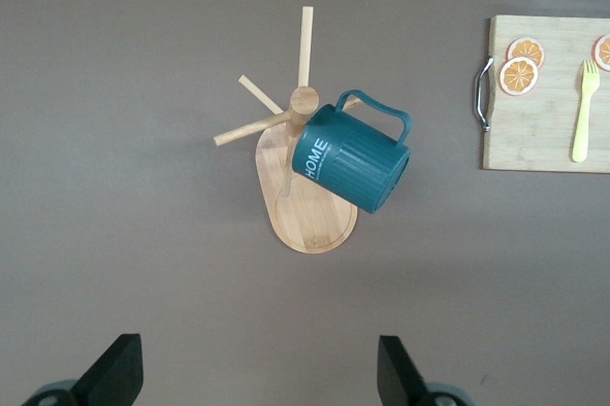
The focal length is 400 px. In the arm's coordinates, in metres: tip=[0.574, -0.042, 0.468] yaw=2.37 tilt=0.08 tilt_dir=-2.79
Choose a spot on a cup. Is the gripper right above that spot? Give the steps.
Cup: pixel (349, 158)
Spot straight below the gripper: (269, 241)
Offset right in the image ~ 0.080 m
Offset up in the image ~ 0.104 m
Image right, in the arm's axes = (cos(yaw), sin(yaw)) = (cos(2.37), sin(2.37)) = (-0.717, 0.697)
Image up, in the arm's axes = (-sin(yaw), cos(yaw)) = (-0.697, -0.717)
Move = offset right * image right + offset up * image up = 0.080 * (-0.717, 0.697) + 0.104 * (-0.697, -0.717) = (-0.130, -0.019) m
New position = tip + move = (0.574, -0.042) + (-0.130, -0.019) = (0.444, -0.061) m
Length of the move = sqrt((-0.130)**2 + (-0.019)**2) = 0.131 m
Lined up (within 0.02 m)? 0.131 >= 0.02, so no
